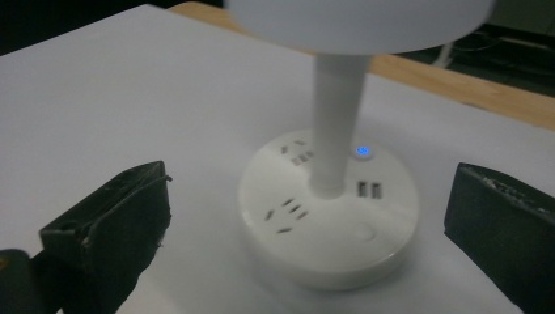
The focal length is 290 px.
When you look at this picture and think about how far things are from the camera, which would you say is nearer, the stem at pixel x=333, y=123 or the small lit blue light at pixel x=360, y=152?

stem

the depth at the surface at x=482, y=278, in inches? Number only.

6.7

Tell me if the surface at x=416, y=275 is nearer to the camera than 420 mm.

Yes.

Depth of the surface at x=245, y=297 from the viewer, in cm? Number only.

16.7

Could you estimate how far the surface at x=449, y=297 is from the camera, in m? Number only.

0.164

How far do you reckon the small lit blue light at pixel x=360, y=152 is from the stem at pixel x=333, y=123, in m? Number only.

0.073

